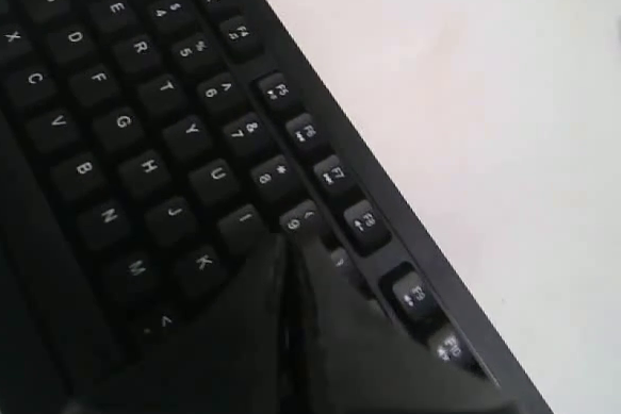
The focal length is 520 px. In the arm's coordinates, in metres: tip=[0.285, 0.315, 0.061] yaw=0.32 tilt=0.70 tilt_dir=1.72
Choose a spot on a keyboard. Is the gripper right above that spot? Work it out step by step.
Keyboard: pixel (139, 122)
Spot straight below the gripper: (257, 309)
Offset right in the picture ≈ -0.043 m
Offset up in the picture ≈ 0.063 m
Picture right, in the arm's axes = (cos(yaw), sin(yaw)) = (cos(0.32), sin(0.32)) = (0.949, 0.315)
Picture up, in the arm's axes = (-sin(yaw), cos(yaw)) = (-0.315, 0.949)
Move = offset right × picture right + offset up × picture up = -0.043 × (0.949, 0.315) + 0.063 × (-0.315, 0.949) = (-0.061, 0.046) m
New position = tip + move = (0.285, 0.315) + (-0.061, 0.046) = (0.224, 0.361) m
Distance to move = √((-0.061)² + 0.046²) = 0.076 m
Lined up (within 0.02 m)? 0.076 ≥ 0.02, so no
